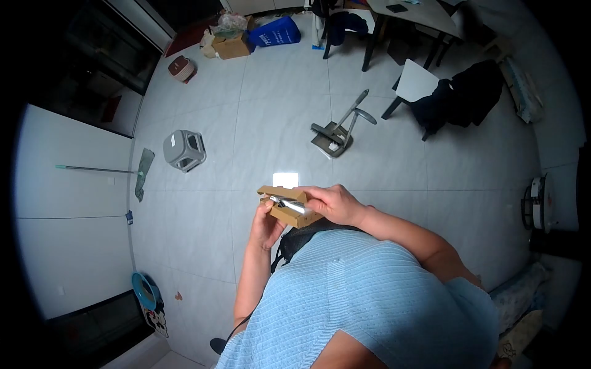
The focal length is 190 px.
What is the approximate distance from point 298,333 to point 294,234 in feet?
0.942

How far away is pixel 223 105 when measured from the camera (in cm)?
150.5

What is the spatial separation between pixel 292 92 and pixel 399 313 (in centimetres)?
164.3

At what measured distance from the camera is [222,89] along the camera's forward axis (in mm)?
1515

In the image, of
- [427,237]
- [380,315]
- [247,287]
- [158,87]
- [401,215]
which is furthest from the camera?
[158,87]

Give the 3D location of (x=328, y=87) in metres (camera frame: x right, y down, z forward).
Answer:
(0.207, -0.888, 1.440)

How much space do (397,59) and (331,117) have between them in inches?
41.85

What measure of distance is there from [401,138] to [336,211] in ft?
4.435

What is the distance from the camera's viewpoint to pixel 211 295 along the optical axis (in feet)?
4.792

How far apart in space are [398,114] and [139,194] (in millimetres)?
2837

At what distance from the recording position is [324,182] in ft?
4.651

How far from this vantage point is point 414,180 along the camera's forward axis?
52.17 inches

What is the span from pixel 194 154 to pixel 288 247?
130.0 cm

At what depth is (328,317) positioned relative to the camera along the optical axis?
203 mm

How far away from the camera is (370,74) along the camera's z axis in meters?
1.413

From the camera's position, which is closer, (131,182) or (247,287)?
(247,287)

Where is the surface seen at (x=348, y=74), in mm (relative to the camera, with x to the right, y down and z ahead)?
(399, -1046, 1437)

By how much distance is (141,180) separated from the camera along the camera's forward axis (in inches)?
62.88

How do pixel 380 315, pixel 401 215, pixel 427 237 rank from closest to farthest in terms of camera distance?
1. pixel 380 315
2. pixel 427 237
3. pixel 401 215

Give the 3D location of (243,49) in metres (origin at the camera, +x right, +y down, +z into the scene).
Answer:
(-0.641, -1.494, 1.495)

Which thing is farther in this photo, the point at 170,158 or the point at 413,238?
the point at 170,158

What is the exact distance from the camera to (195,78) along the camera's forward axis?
1577 millimetres
